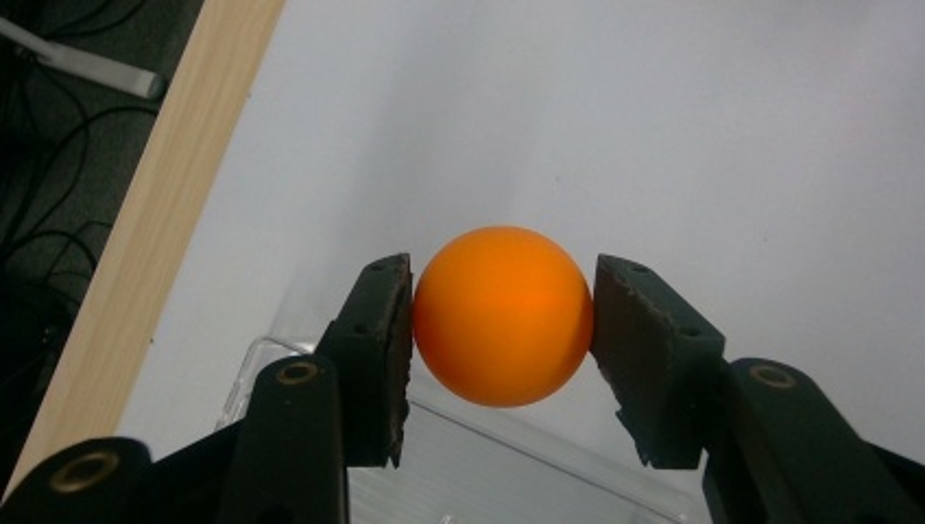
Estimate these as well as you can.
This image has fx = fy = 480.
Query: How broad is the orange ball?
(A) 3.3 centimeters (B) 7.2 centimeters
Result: (A)
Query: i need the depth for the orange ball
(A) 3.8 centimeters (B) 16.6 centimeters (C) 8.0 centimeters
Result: (C)
